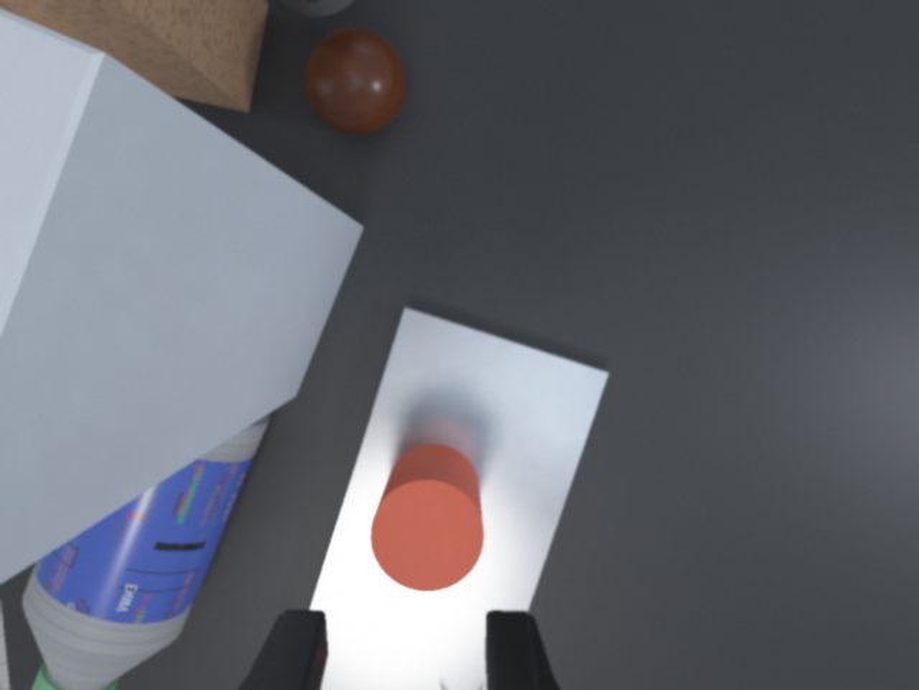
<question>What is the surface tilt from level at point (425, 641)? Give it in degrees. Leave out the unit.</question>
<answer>0</answer>
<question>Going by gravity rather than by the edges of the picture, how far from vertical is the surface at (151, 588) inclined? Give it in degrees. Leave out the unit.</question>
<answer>51</answer>
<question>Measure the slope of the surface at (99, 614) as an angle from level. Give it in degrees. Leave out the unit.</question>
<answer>13</answer>
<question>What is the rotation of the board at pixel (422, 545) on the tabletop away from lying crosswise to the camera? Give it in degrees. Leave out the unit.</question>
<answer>72</answer>
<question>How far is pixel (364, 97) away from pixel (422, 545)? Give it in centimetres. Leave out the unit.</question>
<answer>16.6</answer>
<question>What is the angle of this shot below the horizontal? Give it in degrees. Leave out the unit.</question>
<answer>86</answer>
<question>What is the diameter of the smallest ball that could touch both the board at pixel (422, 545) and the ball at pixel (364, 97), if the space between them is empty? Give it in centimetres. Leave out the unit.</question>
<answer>7.2</answer>
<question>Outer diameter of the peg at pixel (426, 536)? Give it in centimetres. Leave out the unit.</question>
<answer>4.0</answer>
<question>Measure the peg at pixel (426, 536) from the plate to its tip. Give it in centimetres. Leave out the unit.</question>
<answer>5.8</answer>
